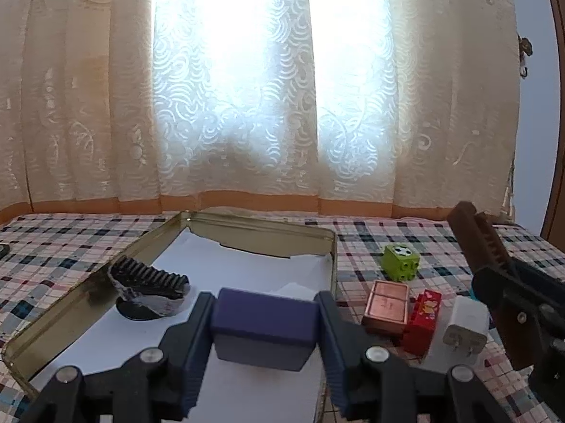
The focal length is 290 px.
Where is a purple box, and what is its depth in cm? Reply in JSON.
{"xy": [264, 320], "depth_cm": 10.0}
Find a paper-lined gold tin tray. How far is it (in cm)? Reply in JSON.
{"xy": [33, 337], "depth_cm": 14.9}
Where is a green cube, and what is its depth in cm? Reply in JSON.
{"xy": [402, 262], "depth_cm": 31.3}
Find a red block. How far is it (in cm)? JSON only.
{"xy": [422, 322], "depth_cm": 20.7}
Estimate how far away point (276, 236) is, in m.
0.352
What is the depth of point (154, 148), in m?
0.452
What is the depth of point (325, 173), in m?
0.493
